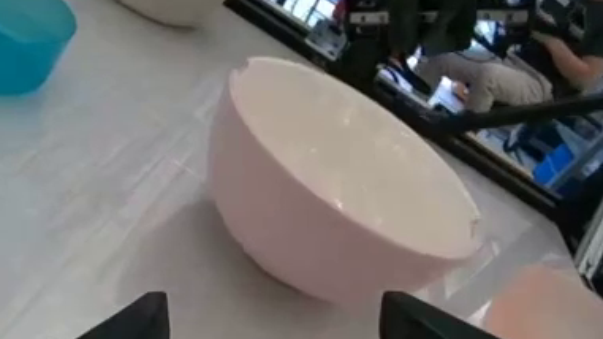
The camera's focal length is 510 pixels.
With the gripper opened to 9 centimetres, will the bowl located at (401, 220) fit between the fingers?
No.
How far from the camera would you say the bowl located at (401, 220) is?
Around 36.0 centimetres.
